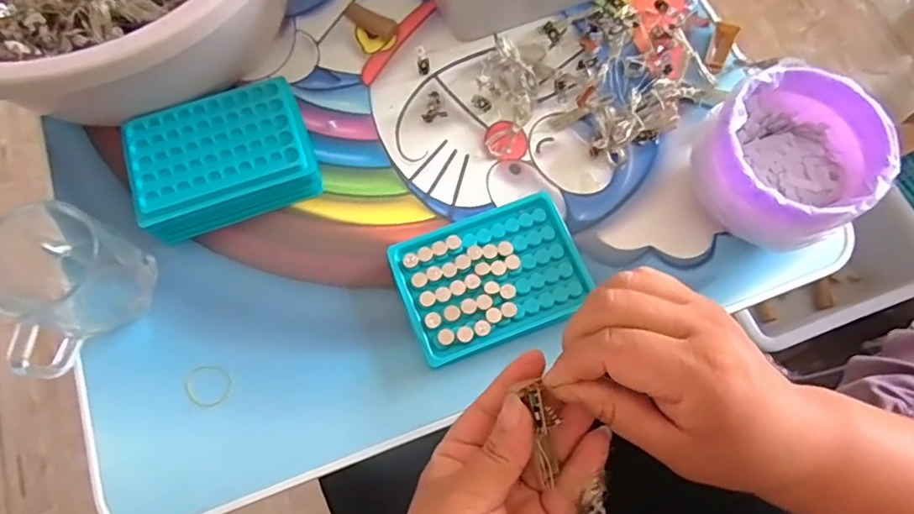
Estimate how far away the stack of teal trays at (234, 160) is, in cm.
42.9
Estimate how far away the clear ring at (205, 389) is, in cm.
39.8
